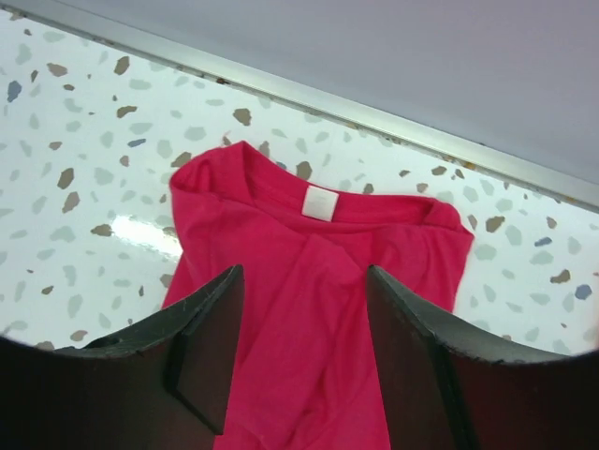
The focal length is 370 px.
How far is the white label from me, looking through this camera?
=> about 12.7 inches
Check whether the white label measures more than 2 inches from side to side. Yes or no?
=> no
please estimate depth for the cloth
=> about 11.6 inches
